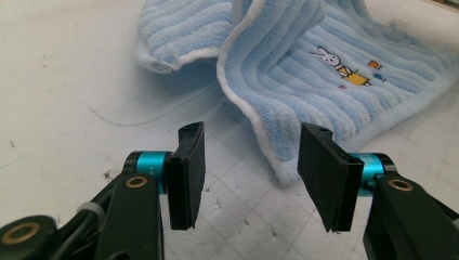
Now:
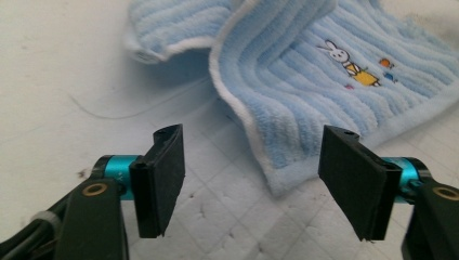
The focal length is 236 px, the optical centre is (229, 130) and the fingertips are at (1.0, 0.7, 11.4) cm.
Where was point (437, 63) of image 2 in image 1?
[421, 62]
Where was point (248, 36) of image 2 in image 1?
[249, 45]
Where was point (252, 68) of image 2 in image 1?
[254, 74]
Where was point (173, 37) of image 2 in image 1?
[184, 49]
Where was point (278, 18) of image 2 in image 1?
[275, 29]
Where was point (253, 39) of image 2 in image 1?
[254, 48]
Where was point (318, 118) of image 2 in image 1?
[317, 114]
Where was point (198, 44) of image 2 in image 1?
[206, 54]
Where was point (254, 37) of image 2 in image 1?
[255, 46]
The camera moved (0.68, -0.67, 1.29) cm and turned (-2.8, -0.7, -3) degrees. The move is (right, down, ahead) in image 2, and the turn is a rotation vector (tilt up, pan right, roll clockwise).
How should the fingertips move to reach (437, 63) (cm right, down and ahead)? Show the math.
Match in image 1: (421, 62)
Lens distortion: small
Corrected for the turn = (421, 62) rotated by (2.8, 0.7, 3) degrees = (432, 59)
Disparity in x = 432 - 437 = -5 px, too small to triangulate
Depth: about 22.2 cm
Right of the camera: about 19.8 cm
Down from the camera: about -6.4 cm
Offset = (right, down, depth) - fingertips = (19.8, -6.4, 22.2) - (1.0, 0.7, 11.4) = (18.8, -7.1, 10.8) cm
Between the fingers? no
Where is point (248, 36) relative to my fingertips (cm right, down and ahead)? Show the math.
Match in image 1: (249, 45)
Lens distortion: small
Corrected for the turn = (249, 45) rotated by (2.8, 0.7, 3) degrees = (257, 33)
Disparity in x = 257 - 248 = 9 px, too small to triangulate
Depth: about 14.7 cm
Right of the camera = (x - centre x) * depth / focal length = (248 - 229) * 14.7 / 236 = 1.2 cm
Down from the camera = (y - centre y) * depth / focal length = (36 - 130) * 14.7 / 236 = -5.9 cm
Offset = (right, down, depth) - fingertips = (1.2, -5.9, 14.7) - (1.0, 0.7, 11.4) = (0.2, -6.6, 3.3) cm
Between the fingers? no
